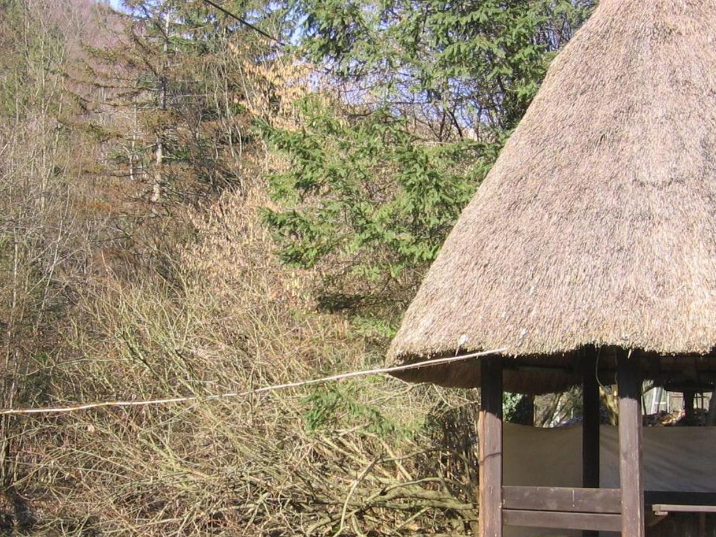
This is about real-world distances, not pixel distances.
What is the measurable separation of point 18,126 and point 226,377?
1299 cm

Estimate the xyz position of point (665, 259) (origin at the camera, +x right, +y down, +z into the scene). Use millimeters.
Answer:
(2244, -60, 7629)

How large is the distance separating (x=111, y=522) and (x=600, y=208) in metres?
6.92

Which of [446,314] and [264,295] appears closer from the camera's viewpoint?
[446,314]

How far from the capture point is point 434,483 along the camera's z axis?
1350 cm

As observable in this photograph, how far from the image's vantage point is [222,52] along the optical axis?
26131 mm

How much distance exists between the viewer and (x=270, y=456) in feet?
40.1

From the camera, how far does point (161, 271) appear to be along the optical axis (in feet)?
76.1

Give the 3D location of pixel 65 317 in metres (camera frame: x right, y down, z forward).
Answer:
(-5.93, 0.99, 20.79)

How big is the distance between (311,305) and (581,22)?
5.48 meters

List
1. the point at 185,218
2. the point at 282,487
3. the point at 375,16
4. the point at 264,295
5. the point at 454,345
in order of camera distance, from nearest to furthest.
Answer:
the point at 454,345 → the point at 282,487 → the point at 375,16 → the point at 264,295 → the point at 185,218

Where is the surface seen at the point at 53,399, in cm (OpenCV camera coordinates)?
(-535, 230, 1795)

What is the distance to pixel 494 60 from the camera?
44.4ft

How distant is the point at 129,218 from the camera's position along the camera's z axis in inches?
1013

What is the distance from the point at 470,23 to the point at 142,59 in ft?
52.2

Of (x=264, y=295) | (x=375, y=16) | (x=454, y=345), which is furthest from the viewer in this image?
(x=264, y=295)

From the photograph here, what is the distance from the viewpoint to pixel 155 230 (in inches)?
996

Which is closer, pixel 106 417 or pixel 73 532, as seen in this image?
pixel 73 532

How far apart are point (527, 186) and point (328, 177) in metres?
4.54

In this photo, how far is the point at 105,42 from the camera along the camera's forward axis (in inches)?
1276

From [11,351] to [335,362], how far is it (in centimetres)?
809

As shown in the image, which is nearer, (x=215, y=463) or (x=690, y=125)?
(x=690, y=125)

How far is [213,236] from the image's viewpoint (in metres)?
19.0
